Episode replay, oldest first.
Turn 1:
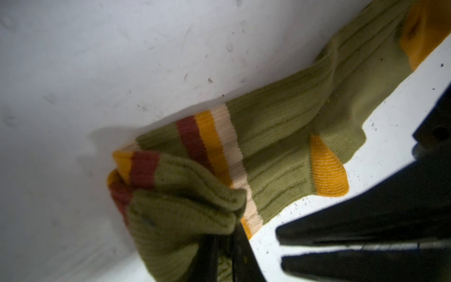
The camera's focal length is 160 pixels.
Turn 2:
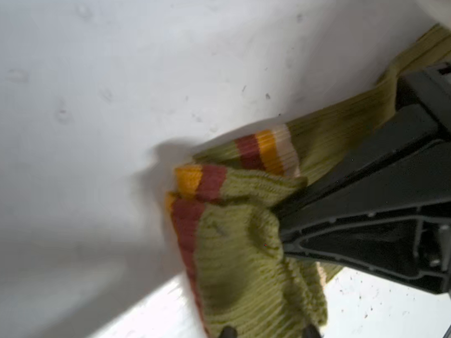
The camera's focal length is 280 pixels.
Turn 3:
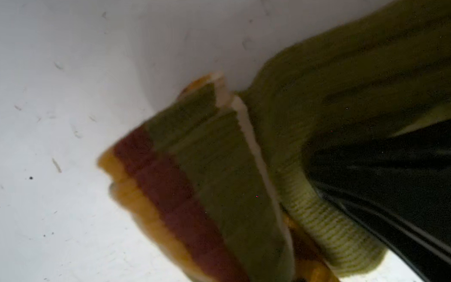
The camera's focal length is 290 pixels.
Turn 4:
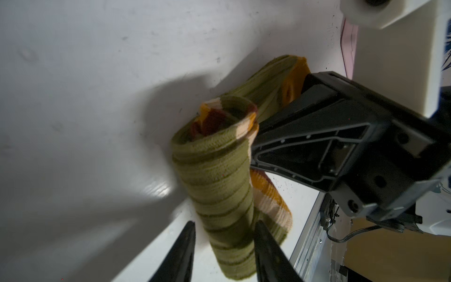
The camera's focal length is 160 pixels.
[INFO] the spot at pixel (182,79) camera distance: 3.6 inches
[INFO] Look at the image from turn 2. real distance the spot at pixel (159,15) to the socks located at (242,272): 3.6 inches
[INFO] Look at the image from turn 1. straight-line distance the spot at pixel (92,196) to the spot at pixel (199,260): 2.2 inches
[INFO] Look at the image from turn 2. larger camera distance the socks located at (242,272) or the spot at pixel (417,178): the socks located at (242,272)
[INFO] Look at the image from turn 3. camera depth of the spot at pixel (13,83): 5.5 inches
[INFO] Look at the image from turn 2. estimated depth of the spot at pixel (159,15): 4.0 inches
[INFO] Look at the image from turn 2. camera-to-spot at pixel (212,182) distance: 4.1 inches
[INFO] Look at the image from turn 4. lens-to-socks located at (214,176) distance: 3.2 inches
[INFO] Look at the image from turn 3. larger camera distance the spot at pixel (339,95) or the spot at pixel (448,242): the spot at pixel (339,95)
